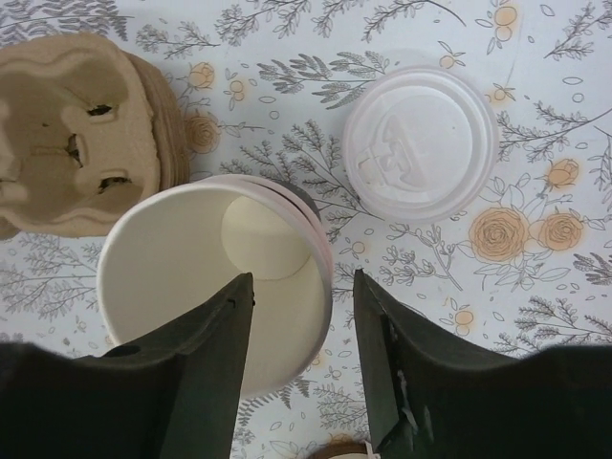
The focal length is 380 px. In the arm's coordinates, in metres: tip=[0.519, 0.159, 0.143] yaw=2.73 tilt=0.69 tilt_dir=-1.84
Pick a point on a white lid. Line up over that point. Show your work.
White lid: at (419, 145)
Where the gripper would land: (325, 228)
Gap right in the image ≈ 0.059 m
Gap up in the image ≈ 0.057 m
Image right, in the arm's axes = (cos(yaw), sin(yaw)) = (cos(2.73), sin(2.73)) = (-0.916, 0.400)
Image up, in the arm's axes = (-sin(yaw), cos(yaw)) = (-0.400, -0.916)
Move = gap right · image right + gap up · image up = 0.059 · (-0.916, 0.400) + 0.057 · (-0.400, -0.916) = (-0.077, -0.029) m
Goal = tip + move = (0.519, 0.159) + (-0.077, -0.029) = (0.442, 0.130) m
Distance to move = √((-0.077)² + (-0.029)²) = 0.082 m
Lined up before moving (within 0.02 m)? 0.082 ≥ 0.02, so no
